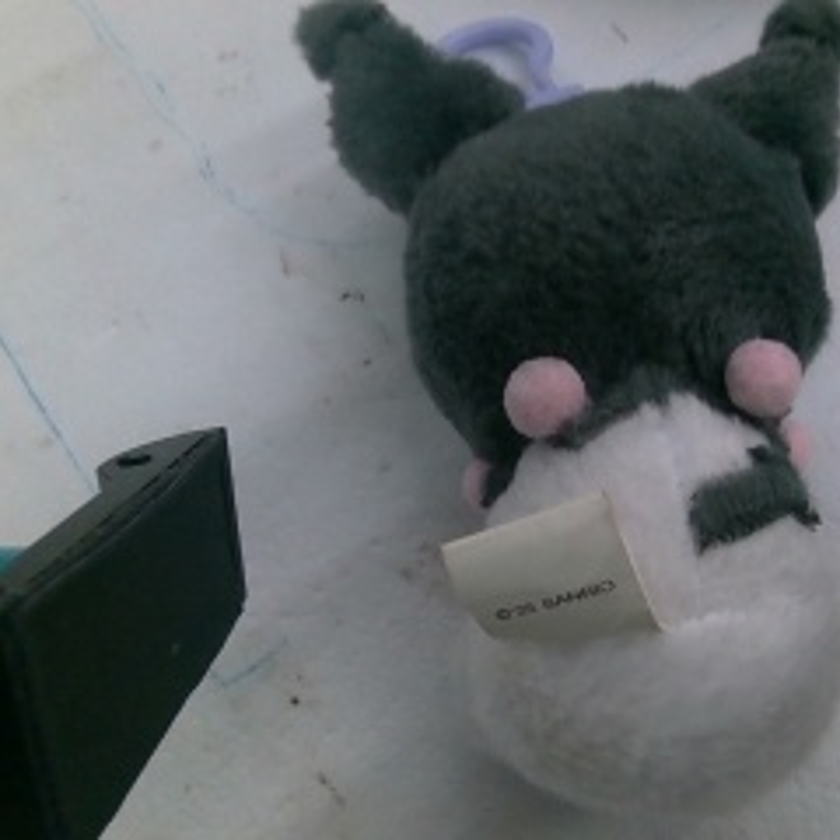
1. Suppose the lens faces north horizontally: is the plush toy located at <617, 288> more to the west or east of the image centre?
east
2. Is the pixel column number of the plush toy located at <617, 288> lower than that of the image's centre column?
no
3. Zoomed in at the bottom of this image and scrolling up, which of the white label located at <547, 582> or the plush toy located at <617, 288> comes into view first?
the white label
